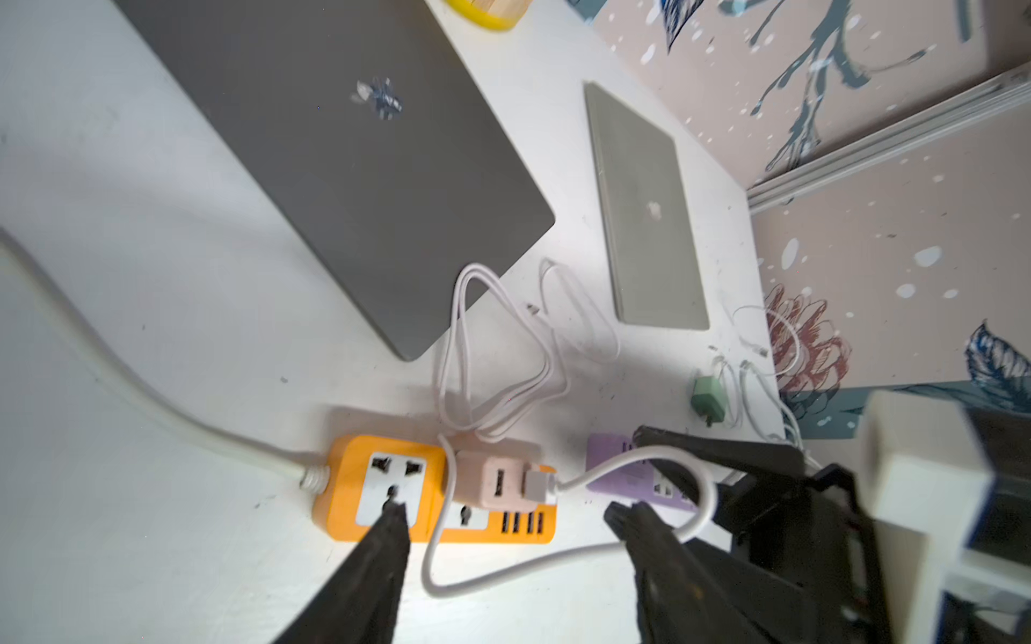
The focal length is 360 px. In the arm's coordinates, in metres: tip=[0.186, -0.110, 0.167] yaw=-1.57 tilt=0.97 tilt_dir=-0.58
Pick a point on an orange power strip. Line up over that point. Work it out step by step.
Orange power strip: at (377, 468)
Going straight down, the gripper lands at: (360, 476)
Error right in the image ~ 0.009 m
Error up in the image ~ 0.004 m
Image right, in the arm's axes = (cos(yaw), sin(yaw)) = (cos(-1.57), sin(-1.57)) = (0.001, -1.000)
Image up, in the arm's axes = (-sin(yaw), cos(yaw)) = (1.000, 0.001)
Move = error right * image right + error up * image up = 0.009 * (0.001, -1.000) + 0.004 * (1.000, 0.001) = (0.004, -0.009) m
Goal = tip + move = (0.186, -0.110) + (0.004, -0.009) = (0.190, -0.119) m
Length of the move = sqrt(0.004**2 + (-0.009)**2) = 0.010 m
Lined up already (within 0.02 m)? 0.010 < 0.02, so yes
